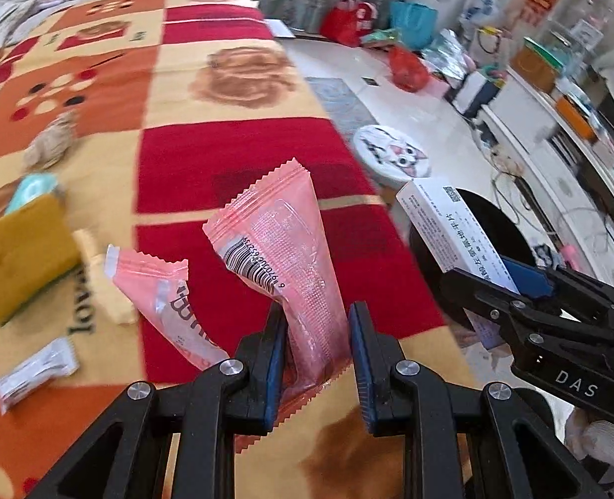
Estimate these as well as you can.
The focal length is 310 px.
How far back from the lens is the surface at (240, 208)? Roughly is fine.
0.10 metres.
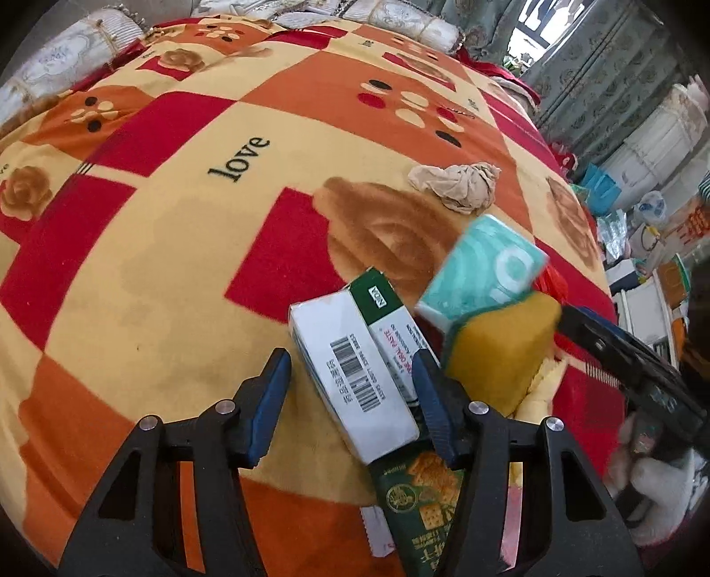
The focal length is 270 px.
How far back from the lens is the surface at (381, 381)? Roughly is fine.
0.11 metres.
